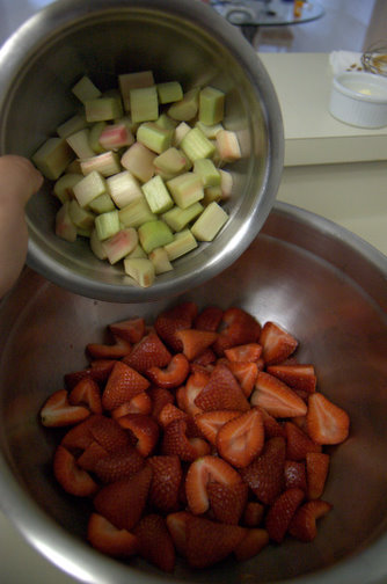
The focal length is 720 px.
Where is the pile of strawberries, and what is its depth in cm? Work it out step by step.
Position in the image: (196, 437)
Opposite edges: (43, 423), (344, 439)
Apparent span = √((344 - 43)² + (439 - 423)²) = 301 px
Real span ≈ 20.5 cm
Depth = focal length × real span / apparent span = 720 × 20.5 / 301 = 49.0 cm
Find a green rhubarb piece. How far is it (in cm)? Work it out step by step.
Position in the image: (53, 158)
Opposite edges: (43, 174), (64, 139)
Apparent span = √((64 - 43)² + (174 - 139)²) = 41 px
Real span ≈ 2.4 cm
Depth = focal length × real span / apparent span = 720 × 2.4 / 41 = 42.1 cm
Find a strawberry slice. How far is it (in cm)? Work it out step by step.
Position in the image: (267, 471)
Opposite edges: (258, 499), (277, 437)
Apparent span = √((277 - 258)² + (499 - 437)²) = 65 px
Real span ≈ 4.3 cm
Depth = focal length × real span / apparent span = 720 × 4.3 / 65 = 47.6 cm
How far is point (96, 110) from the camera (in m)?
0.438
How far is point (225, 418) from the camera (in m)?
0.499
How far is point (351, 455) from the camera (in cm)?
48.9
